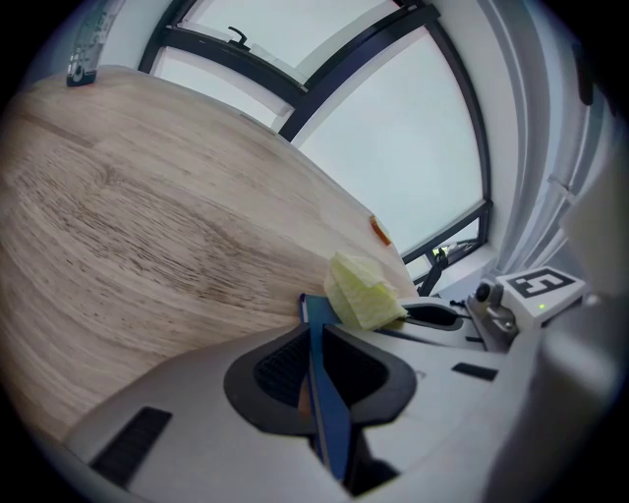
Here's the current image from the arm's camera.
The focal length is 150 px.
Question: Pixel column 232, row 135 is how far from the camera?
a) 20.0 cm b) 29.6 cm
Answer: a

Question: Please verify whether the lens is less than 20 cm from the blue cover near column 324, row 387.
a) No b) Yes
Answer: b

Question: I'd like the distance from the camera to the cloth near column 361, row 292.
a) 11.0 cm b) 23.2 cm
Answer: a

Question: how far away is pixel column 305, row 129 from the camera in this shot
a) 106.3 cm b) 64.3 cm
Answer: b

Question: How far is pixel column 428, row 191 from where the picture was taken?
a) 59.1 cm b) 36.4 cm c) 96.1 cm d) 22.4 cm
Answer: c

Question: Estimate how far the blue cover near column 324, row 387 lies from pixel column 214, row 187 in the physical scene.
a) 33.3 cm b) 53.8 cm c) 20.6 cm
Answer: c

Question: How far is pixel column 214, row 187 from where the picture was taken?
a) 21.6 cm b) 12.2 cm
Answer: b

Question: I need to know if pixel column 226, row 190 is closer than 8 cm to the camera.
a) Yes b) No
Answer: b

